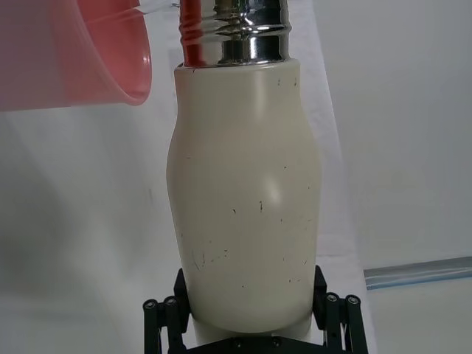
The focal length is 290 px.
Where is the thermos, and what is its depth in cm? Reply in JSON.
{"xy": [243, 200], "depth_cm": 11.2}
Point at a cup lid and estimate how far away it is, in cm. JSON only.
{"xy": [234, 31], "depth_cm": 9.6}
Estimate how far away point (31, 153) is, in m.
0.169
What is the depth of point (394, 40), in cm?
71.3
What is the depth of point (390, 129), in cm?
72.9
